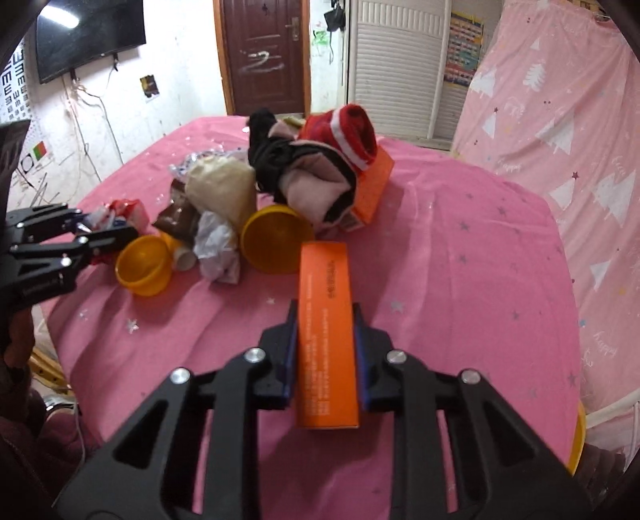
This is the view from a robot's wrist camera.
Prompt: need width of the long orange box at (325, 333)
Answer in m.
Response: about 0.02 m

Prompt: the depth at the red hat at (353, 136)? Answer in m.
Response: about 0.15 m

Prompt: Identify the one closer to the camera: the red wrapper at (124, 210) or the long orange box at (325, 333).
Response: the long orange box

